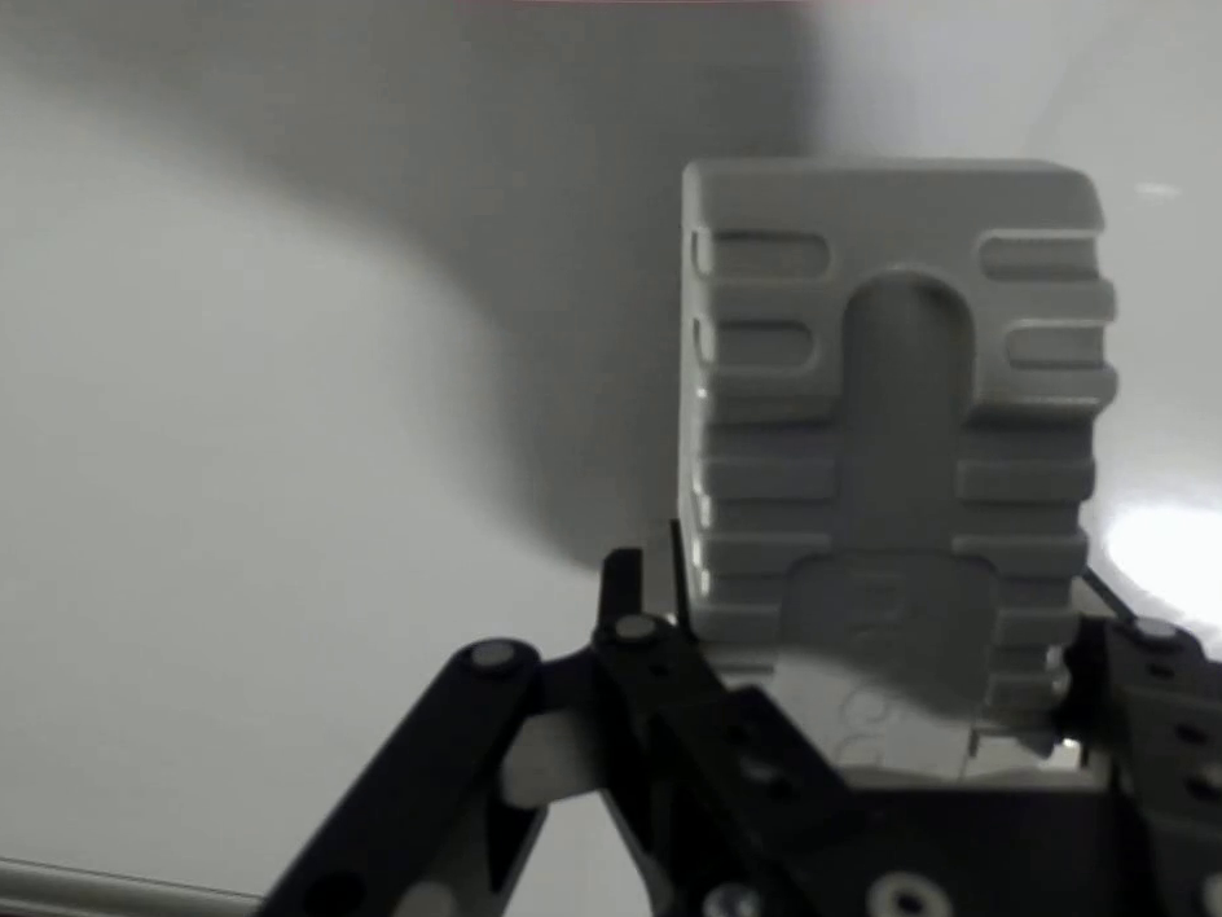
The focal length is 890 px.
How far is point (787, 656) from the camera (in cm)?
12.9
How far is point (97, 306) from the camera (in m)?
0.233
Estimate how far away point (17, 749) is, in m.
0.301
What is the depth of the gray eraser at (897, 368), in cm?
12.6
